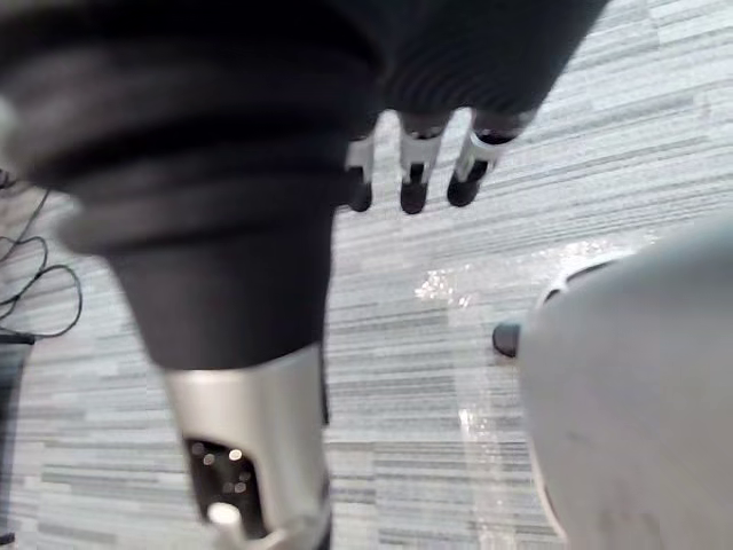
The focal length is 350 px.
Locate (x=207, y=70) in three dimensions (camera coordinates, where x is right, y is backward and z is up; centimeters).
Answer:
(-1.8, -4.1, 2.6)

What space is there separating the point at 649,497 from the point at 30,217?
158.9 cm

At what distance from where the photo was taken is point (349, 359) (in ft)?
1.87

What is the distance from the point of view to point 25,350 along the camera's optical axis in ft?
3.14

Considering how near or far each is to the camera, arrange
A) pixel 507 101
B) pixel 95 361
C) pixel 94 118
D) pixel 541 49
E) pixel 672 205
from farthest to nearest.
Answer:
pixel 95 361
pixel 672 205
pixel 507 101
pixel 541 49
pixel 94 118

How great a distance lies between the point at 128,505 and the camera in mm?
692

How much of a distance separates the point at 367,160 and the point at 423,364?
420 millimetres

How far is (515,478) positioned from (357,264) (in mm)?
388

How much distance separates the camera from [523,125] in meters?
0.12

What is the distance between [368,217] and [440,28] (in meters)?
0.56

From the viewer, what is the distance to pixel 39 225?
1082 mm

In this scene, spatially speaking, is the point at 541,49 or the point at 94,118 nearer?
the point at 94,118

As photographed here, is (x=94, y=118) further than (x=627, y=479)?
No

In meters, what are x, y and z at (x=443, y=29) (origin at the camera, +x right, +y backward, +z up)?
(0.015, -0.062, 0.047)

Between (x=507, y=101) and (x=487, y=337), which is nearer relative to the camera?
(x=507, y=101)

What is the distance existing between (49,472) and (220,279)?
1137 millimetres

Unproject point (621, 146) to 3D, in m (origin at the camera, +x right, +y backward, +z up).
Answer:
(0.373, -0.484, 0.203)

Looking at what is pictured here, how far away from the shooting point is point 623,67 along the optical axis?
0.51 m

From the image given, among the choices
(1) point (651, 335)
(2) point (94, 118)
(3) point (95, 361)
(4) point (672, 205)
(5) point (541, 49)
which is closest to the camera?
(2) point (94, 118)

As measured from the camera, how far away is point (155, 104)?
40 millimetres

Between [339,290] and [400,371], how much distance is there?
17.4 centimetres

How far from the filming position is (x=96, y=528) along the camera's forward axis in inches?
28.04

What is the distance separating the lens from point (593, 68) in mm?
520
